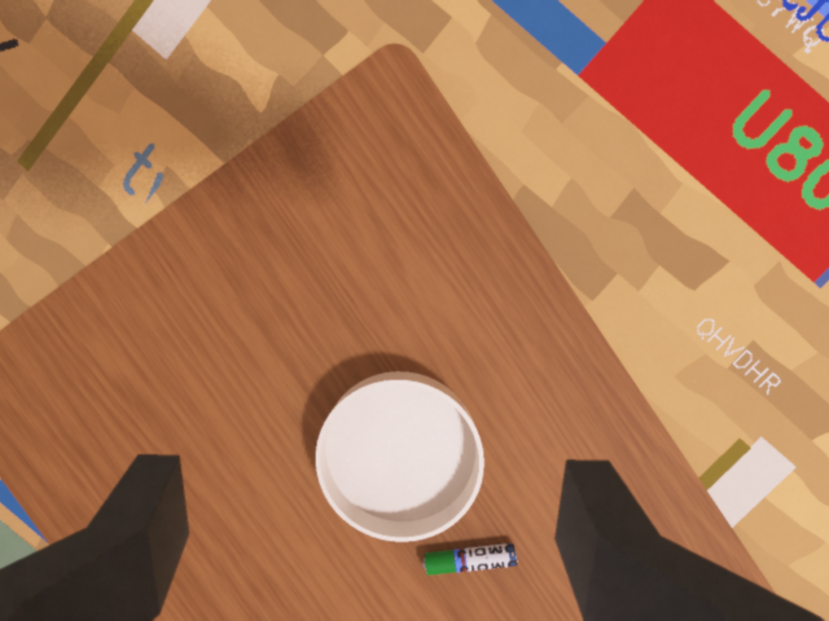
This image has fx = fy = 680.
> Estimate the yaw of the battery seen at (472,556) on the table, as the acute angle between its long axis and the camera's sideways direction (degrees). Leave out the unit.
9
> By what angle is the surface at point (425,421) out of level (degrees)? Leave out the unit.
0
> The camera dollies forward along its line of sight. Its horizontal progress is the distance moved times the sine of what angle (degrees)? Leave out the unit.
7
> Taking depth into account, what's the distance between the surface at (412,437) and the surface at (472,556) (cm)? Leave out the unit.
6.4
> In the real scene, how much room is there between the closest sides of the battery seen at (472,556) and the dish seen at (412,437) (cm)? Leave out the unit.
1.6
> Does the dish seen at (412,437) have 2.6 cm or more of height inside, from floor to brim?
nope
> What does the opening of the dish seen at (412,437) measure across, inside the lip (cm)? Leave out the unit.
7.3
